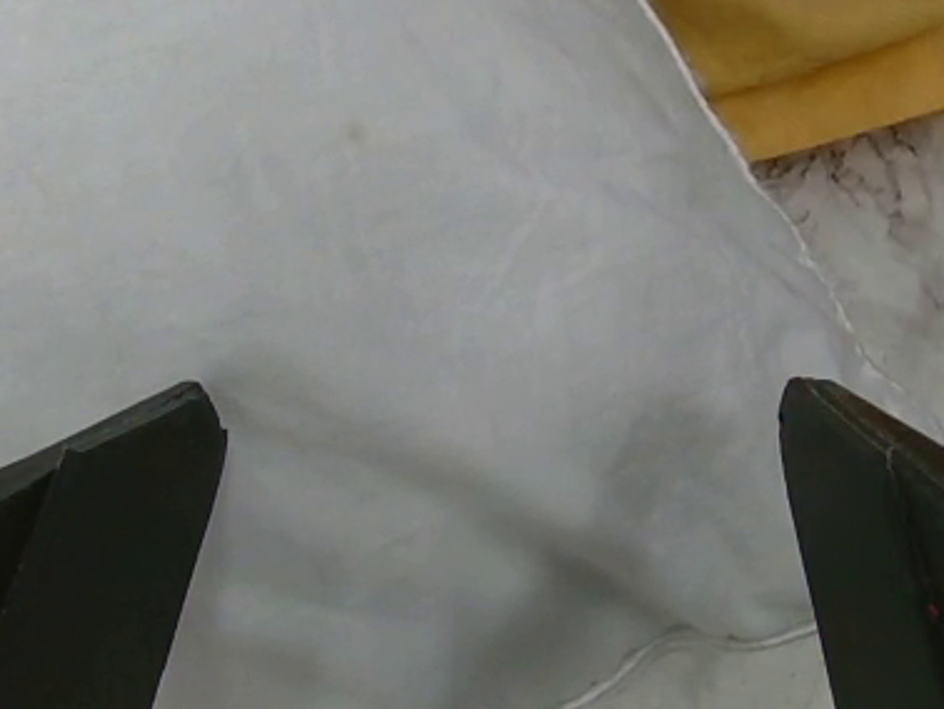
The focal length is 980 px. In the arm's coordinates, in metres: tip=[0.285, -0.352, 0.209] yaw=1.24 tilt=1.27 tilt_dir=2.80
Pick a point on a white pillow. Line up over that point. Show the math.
White pillow: at (183, 38)
Where the gripper would land: (498, 439)
Offset right in the image ≈ -0.050 m
Offset up in the image ≈ 0.055 m
Image right, in the arm's axes = (cos(yaw), sin(yaw)) = (cos(1.24), sin(1.24)) = (0.325, 0.946)
Image up, in the arm's axes = (-sin(yaw), cos(yaw)) = (-0.946, 0.325)
Move = offset right · image right + offset up · image up = -0.050 · (0.325, 0.946) + 0.055 · (-0.946, 0.325) = (-0.068, -0.029) m
Goal = tip + move = (0.285, -0.352) + (-0.068, -0.029) = (0.217, -0.381) m
Length of the move = √((-0.068)² + (-0.029)²) = 0.074 m
Already lined up (within 0.02 m)? 0.074 ≥ 0.02, so no
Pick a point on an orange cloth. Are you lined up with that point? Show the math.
Orange cloth: at (832, 18)
Where the gripper would land: (498, 439)
Offset right in the image ≈ 0.110 m
Offset up in the image ≈ 0.164 m
Image right, in the arm's axes = (cos(yaw), sin(yaw)) = (cos(1.24), sin(1.24)) = (0.325, 0.946)
Image up, in the arm's axes = (-sin(yaw), cos(yaw)) = (-0.946, 0.325)
Move = offset right · image right + offset up · image up = 0.110 · (0.325, 0.946) + 0.164 · (-0.946, 0.325) = (-0.119, 0.157) m
Goal = tip + move = (0.285, -0.352) + (-0.119, 0.157) = (0.166, -0.195) m
Length of the move = √((-0.119)² + 0.157²) = 0.197 m
Lined up (within 0.02 m)? 0.197 ≥ 0.02, so no
